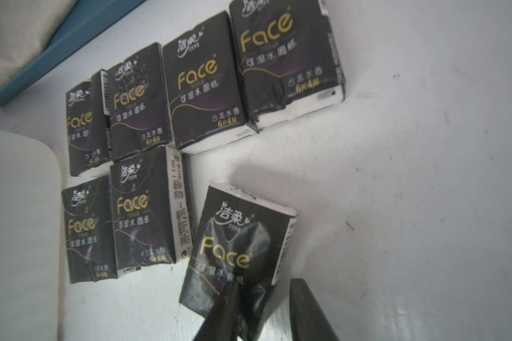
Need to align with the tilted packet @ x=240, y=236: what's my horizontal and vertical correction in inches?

0.2 inches to the left; 1.1 inches up

